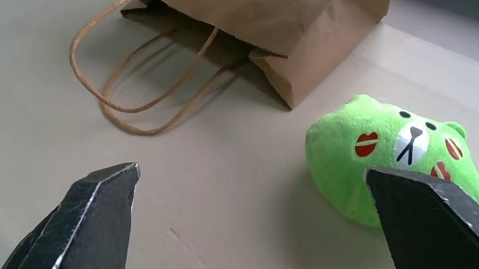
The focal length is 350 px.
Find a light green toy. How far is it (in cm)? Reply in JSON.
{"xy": [367, 133], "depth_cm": 18.0}
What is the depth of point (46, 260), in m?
0.06
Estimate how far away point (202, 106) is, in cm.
26.3
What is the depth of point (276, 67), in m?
0.25
